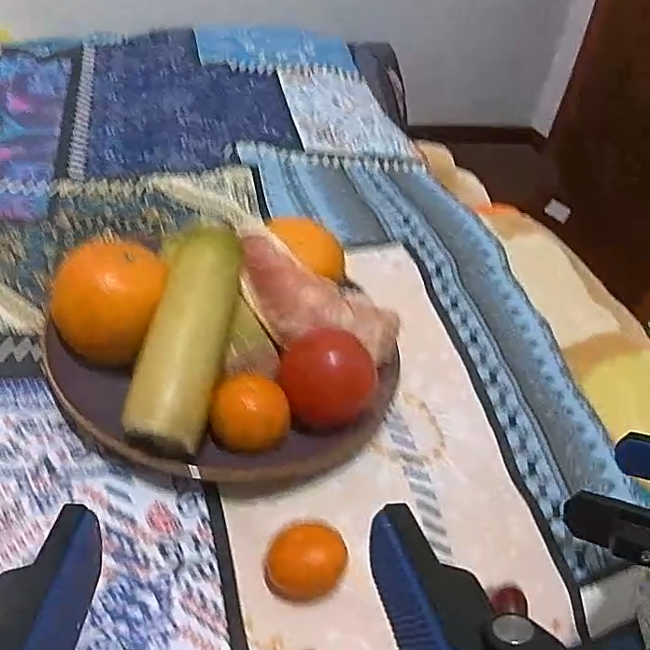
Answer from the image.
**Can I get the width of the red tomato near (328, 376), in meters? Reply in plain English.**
The real width of the red tomato near (328, 376) is roughly 0.04 meters.

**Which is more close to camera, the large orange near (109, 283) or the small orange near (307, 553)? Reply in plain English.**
Weighing the large orange near (109, 283) against the small orange near (307, 553) for camera distance, the nearer is the small orange.

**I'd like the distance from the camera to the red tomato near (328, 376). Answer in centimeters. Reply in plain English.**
From the lens, the red tomato near (328, 376) is about 26 centimeters away.

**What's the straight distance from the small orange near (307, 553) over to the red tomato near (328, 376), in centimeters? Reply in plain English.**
A string stretched from the small orange near (307, 553) to the red tomato near (328, 376) would measure 8 centimeters.

